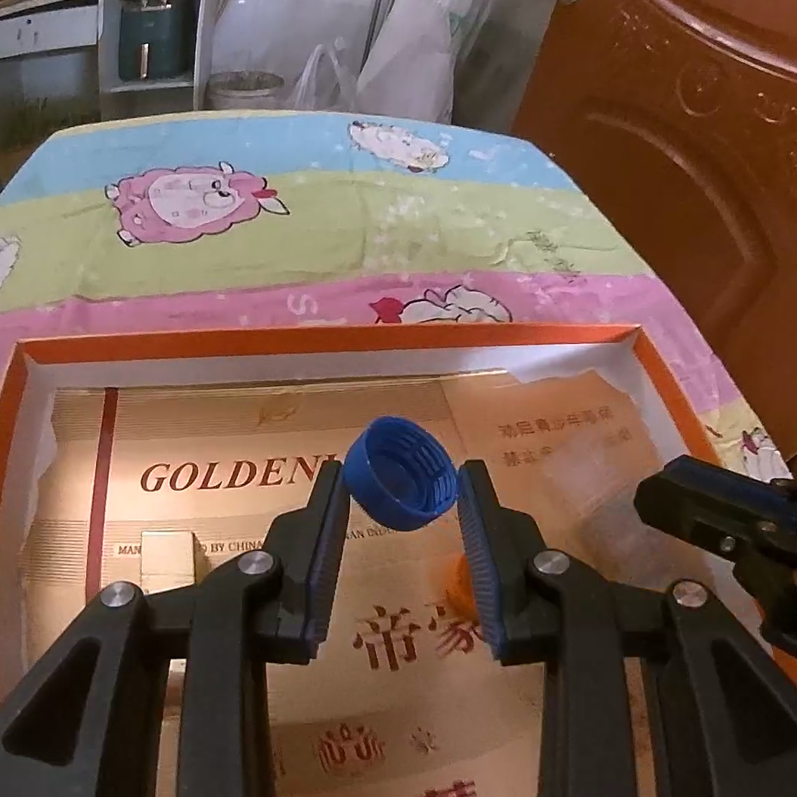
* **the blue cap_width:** 2.9 centimetres
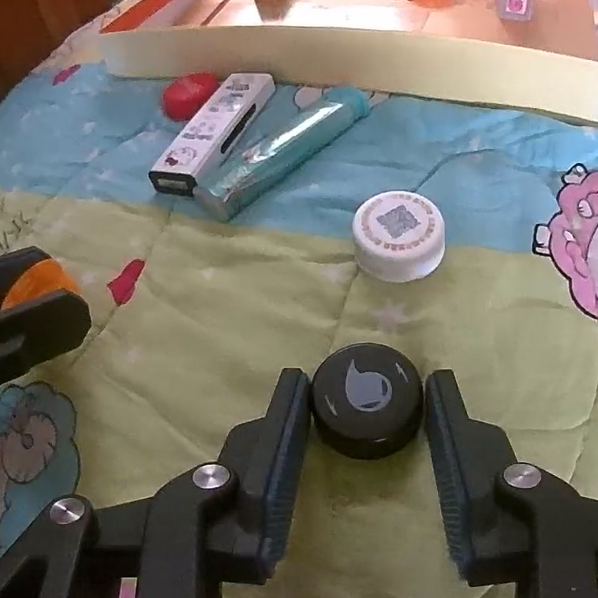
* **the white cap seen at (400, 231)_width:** 2.8 centimetres
